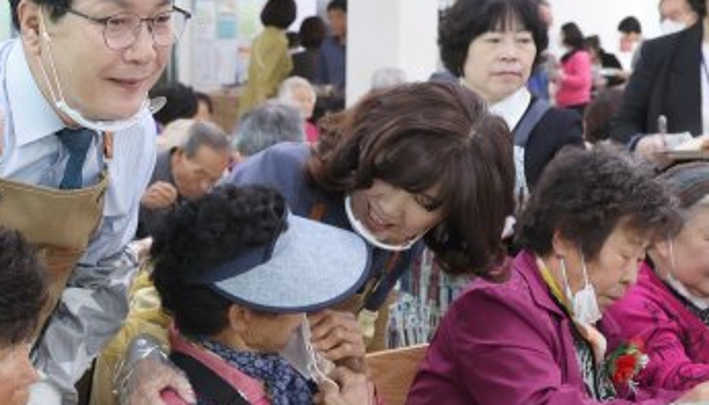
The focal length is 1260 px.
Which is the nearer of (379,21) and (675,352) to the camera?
(675,352)

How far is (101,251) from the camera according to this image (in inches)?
82.2

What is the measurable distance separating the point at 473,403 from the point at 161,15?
0.97 m

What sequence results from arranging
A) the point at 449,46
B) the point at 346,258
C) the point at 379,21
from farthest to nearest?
the point at 379,21 → the point at 449,46 → the point at 346,258

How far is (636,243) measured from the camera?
239cm

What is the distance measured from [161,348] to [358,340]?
0.36 meters

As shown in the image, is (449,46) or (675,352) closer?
(675,352)

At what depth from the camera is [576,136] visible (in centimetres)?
346

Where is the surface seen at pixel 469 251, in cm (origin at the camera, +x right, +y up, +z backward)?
(21, -9, -236)

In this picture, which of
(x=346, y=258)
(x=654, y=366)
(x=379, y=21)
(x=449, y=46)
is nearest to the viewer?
(x=346, y=258)

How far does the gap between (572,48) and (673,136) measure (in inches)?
244

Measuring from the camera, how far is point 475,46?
135 inches

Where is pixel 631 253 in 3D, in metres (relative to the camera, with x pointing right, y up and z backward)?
(0.51, -0.10, -2.39)

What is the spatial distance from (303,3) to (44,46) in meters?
8.71

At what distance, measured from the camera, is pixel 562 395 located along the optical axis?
7.25 feet

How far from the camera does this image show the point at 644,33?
48.5ft

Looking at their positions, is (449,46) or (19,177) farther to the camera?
(449,46)

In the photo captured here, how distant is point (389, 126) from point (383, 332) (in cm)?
107

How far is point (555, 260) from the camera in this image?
239 centimetres

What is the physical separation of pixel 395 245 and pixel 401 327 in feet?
2.71

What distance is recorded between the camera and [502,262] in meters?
2.44

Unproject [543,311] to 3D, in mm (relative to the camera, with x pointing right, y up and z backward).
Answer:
(341, -200, -2334)

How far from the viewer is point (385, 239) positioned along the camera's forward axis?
232 cm
